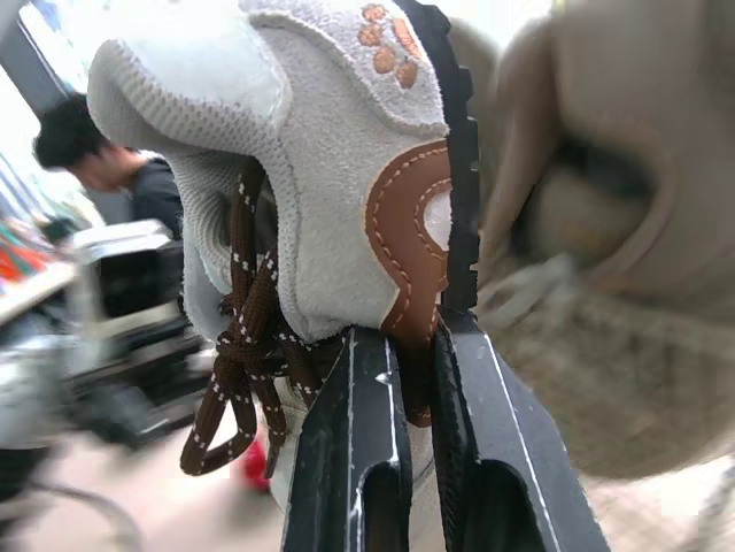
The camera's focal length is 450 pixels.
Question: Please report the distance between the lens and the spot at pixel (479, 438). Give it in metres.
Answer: Depth: 0.060 m.

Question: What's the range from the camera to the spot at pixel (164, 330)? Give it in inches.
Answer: 9.7 in.

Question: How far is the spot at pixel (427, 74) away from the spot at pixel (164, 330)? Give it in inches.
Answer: About 8.5 in apart.

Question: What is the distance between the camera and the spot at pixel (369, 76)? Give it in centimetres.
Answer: 7.5 cm or so.

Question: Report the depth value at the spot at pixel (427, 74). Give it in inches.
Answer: Depth: 3.1 in.

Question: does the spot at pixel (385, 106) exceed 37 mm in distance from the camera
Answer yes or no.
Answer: Yes.

